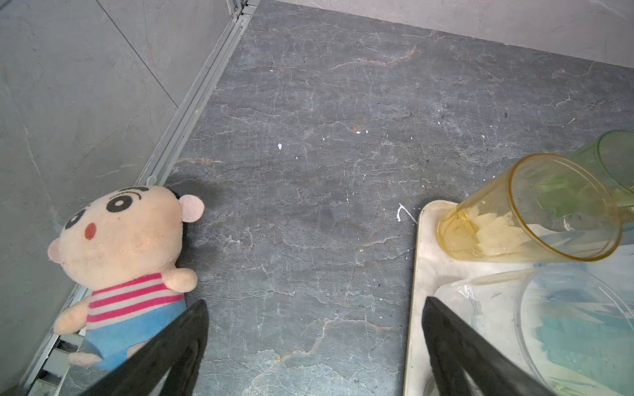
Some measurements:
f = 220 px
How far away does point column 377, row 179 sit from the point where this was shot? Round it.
approximately 0.33 meters
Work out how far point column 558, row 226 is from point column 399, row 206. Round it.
approximately 0.15 meters
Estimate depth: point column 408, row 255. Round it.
approximately 0.29 meters
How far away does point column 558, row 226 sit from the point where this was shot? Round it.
approximately 0.20 meters
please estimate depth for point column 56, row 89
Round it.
approximately 0.25 meters
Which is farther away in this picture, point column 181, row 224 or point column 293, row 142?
point column 293, row 142
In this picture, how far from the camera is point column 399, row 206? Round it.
approximately 0.32 meters
